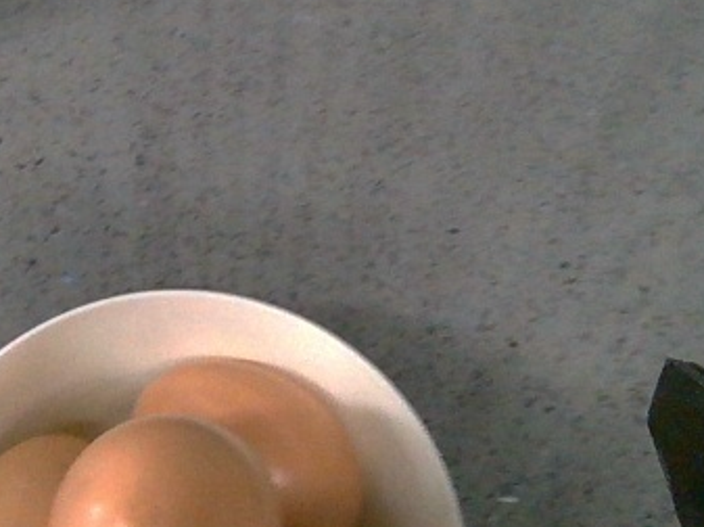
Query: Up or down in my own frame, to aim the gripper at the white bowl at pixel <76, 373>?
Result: Down
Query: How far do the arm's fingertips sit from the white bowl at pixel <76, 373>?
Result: ~4.3 inches
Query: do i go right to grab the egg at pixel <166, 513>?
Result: No
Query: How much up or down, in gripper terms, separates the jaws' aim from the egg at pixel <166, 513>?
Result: Down: 1.6 inches
